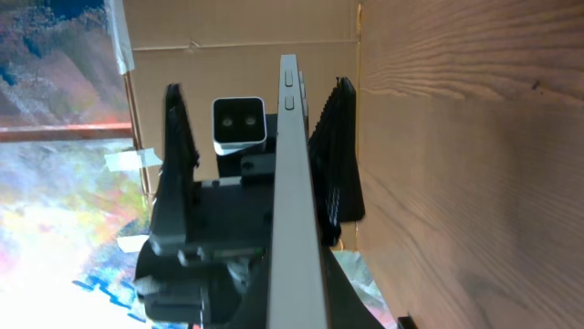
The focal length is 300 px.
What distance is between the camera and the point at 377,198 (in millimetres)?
656

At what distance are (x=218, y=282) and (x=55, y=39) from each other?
82.5cm

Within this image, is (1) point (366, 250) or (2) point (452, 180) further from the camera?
(1) point (366, 250)

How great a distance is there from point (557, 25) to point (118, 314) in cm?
120.6

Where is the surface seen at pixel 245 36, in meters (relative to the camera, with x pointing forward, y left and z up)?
(0.733, 0.110, 0.315)

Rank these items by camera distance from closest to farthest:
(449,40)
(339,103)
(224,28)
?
(339,103) < (449,40) < (224,28)

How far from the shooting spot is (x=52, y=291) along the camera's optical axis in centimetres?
91.8

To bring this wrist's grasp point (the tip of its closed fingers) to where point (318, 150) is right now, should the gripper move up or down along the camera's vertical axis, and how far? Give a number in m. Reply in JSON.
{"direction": "up", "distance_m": 0.043}

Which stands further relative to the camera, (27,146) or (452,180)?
(27,146)

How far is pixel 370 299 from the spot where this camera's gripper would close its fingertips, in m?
0.792

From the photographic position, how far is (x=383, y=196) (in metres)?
0.615

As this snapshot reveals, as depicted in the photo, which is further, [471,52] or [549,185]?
[471,52]

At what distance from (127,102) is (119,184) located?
0.230m

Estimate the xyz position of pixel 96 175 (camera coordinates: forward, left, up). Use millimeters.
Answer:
(817, 537, -33)

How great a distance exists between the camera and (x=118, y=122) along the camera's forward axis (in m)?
0.782

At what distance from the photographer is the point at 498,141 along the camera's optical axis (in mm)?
286

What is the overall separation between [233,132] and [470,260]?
0.307m

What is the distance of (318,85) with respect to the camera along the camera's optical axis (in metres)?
0.763

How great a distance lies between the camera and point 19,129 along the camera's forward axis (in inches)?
30.61

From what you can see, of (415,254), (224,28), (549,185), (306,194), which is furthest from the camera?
(224,28)

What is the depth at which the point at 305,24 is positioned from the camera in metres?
0.727

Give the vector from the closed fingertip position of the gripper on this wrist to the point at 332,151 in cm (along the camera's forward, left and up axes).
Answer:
(5.4, -2.2, 4.1)

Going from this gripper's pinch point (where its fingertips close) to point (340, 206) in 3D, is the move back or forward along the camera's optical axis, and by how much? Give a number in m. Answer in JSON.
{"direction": "forward", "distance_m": 0.063}

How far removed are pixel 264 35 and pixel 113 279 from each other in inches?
33.48

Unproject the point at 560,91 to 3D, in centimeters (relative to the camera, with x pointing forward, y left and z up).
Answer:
(22.1, -20.4, 5.4)

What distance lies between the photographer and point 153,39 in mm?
733

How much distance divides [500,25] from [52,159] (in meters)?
1.003
